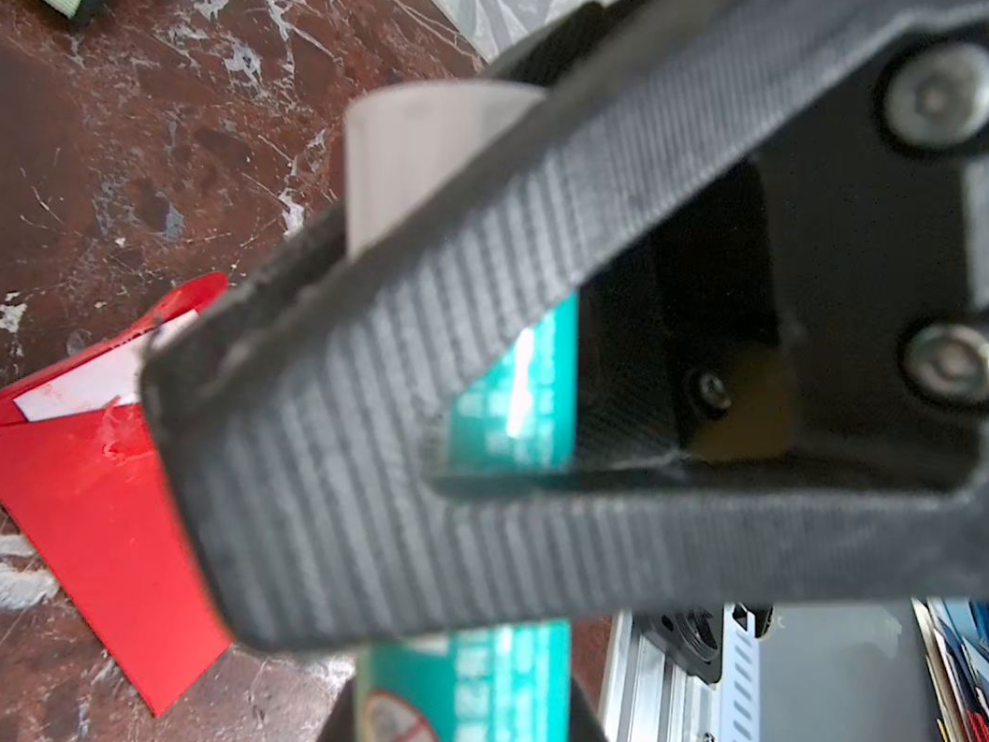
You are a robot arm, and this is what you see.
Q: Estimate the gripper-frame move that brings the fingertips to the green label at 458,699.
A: left by 0.001m / up by 0.040m / back by 0.027m
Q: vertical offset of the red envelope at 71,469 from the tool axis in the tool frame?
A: down by 0.042m
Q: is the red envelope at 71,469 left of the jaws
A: yep
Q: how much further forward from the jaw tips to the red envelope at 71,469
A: approximately 0.112m
